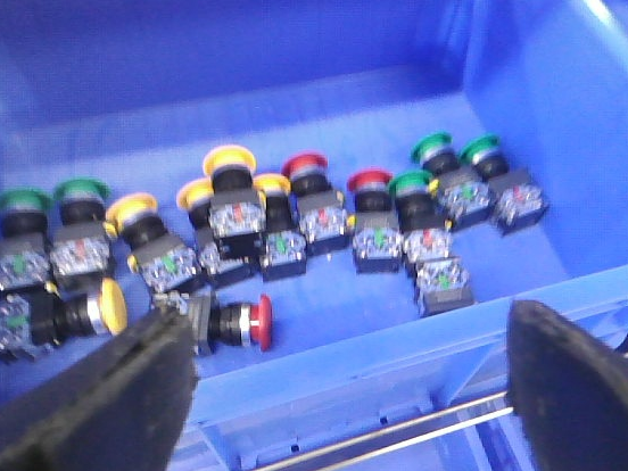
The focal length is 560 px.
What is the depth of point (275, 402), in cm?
21.5
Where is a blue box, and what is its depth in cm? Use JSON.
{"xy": [120, 71], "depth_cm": 44.3}
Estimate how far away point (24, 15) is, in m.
0.38
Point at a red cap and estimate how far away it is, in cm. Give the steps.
Pixel: (261, 313)
Endpoints: (261, 295), (261, 349)
Apparent size = 349 − 295 = 54 px
Physical size ≈ 3.5 cm
Depth = focal length × physical size ÷ apparent size = 560 × 3.5 ÷ 54 = 36.3 cm
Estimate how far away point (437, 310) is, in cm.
37.3
